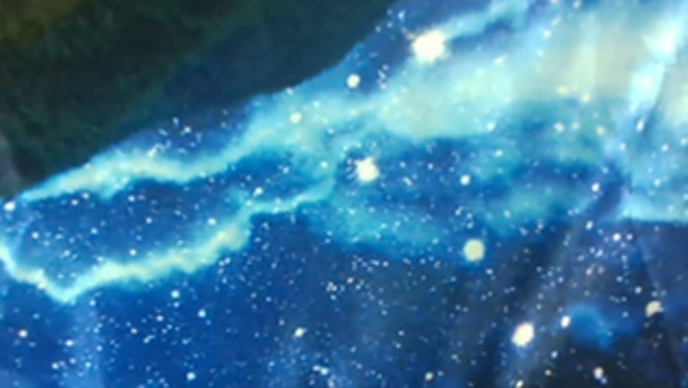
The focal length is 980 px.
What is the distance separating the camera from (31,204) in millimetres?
336

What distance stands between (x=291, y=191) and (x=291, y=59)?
46 mm

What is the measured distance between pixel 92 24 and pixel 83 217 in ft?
0.215

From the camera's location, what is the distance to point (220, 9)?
13.40 inches

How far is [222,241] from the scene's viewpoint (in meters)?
0.348

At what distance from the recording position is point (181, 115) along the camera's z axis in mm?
340

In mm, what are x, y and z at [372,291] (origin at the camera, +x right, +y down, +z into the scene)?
(10, 36, 358)

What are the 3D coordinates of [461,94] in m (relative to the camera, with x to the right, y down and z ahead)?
(0.042, -0.035, 0.356)

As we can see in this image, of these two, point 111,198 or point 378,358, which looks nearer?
point 111,198

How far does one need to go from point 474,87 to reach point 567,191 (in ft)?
0.169

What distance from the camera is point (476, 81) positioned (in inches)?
14.03

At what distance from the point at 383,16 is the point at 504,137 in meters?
0.062

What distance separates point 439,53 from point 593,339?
12.3 cm

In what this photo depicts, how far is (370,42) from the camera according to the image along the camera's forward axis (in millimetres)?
349

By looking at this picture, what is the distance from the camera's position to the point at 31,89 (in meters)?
0.333

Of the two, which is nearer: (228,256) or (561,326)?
(228,256)

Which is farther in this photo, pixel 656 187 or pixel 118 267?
pixel 656 187

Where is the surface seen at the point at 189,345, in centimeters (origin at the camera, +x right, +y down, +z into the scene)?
(-5.6, 5.5, 35.1)

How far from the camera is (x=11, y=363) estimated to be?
0.340 meters

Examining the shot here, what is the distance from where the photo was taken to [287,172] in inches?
13.76

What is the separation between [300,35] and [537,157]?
0.096m
